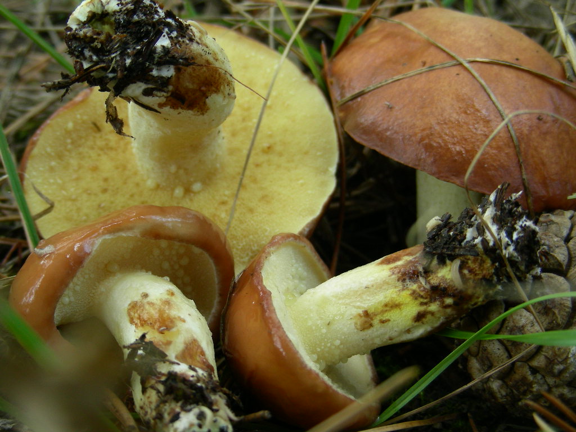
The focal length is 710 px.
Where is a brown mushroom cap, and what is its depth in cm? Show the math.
Location: (268, 178)
Edge pixels: (24, 178), (335, 144)
Size in the image = √((335 - 24)² + (178 - 144)²) = 313 px
Actual size ≈ 8.4 cm
Depth = focal length · actual size / size in the image = 710 · 8.4 / 313 = 19.1 cm
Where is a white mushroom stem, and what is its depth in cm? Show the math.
Location: (409, 283)
Edge pixels: (294, 327), (536, 235)
Size in the image = √((536 - 294)² + (327 - 235)²) = 259 px
Actual size ≈ 5.6 cm
Depth = focal length · actual size / size in the image = 710 · 5.6 / 259 = 15.4 cm
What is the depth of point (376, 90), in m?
0.180
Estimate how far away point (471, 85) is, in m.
0.171
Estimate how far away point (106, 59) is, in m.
0.143
